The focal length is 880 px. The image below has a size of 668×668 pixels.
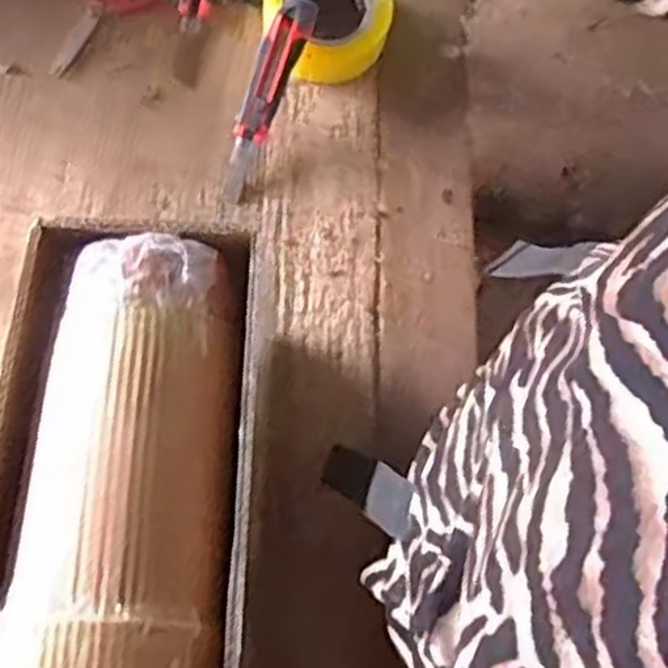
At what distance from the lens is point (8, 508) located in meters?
0.513

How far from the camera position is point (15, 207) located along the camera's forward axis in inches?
30.49

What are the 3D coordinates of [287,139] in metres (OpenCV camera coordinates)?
(-0.045, -0.186, 0.825)

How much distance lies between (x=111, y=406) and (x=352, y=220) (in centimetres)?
36.3

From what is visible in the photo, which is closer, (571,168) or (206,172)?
(206,172)

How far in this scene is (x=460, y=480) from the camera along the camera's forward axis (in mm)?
383

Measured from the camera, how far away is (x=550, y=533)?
0.261 meters

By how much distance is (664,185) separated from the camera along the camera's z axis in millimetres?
1378

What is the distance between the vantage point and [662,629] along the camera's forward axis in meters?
0.218

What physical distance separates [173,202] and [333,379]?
0.215 m

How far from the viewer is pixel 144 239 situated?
0.536 m

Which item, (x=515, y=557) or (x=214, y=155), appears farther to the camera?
(x=214, y=155)

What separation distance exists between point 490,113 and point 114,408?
1.205m

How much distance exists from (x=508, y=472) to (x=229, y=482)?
0.843 feet

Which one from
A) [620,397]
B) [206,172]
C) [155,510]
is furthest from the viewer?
[206,172]

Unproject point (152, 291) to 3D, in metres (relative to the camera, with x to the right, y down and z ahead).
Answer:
(-0.110, -0.026, 0.522)

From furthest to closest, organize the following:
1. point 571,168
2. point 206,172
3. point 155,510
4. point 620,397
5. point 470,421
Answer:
point 571,168
point 206,172
point 155,510
point 470,421
point 620,397

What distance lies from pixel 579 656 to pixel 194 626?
0.979 ft

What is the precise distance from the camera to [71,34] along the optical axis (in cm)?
82.1

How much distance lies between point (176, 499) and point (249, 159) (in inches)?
15.63

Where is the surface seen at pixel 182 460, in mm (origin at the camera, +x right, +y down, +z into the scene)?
(-88, 72, 509)

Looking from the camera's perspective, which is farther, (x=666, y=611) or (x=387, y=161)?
(x=387, y=161)

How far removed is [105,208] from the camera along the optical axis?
778 mm
